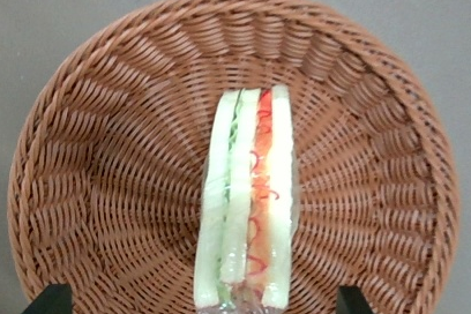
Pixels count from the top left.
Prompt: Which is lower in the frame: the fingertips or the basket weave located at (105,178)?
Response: the fingertips

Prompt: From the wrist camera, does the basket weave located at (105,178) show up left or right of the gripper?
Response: left

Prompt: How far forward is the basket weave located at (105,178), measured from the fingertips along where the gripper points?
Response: approximately 167 mm

